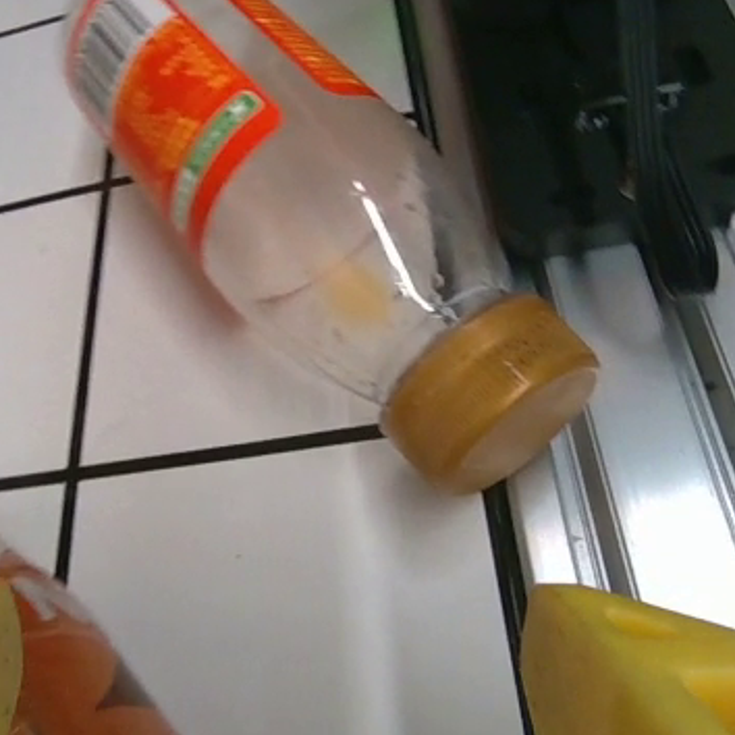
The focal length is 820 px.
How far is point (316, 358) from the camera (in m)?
0.172
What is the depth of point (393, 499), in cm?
18.0
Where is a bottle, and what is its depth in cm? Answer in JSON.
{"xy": [306, 196], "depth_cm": 17.0}
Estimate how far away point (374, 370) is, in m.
0.162
